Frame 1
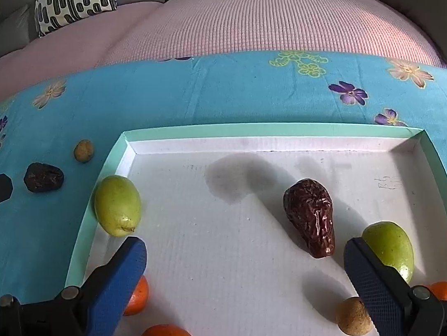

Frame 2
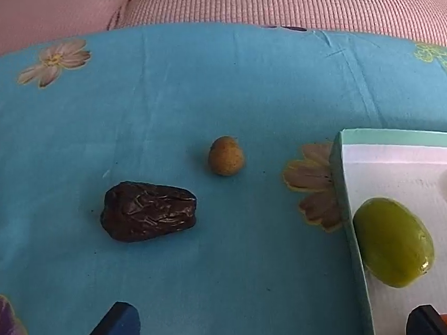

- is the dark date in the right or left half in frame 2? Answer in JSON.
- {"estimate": "left"}
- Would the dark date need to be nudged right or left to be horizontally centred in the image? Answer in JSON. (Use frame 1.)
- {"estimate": "left"}
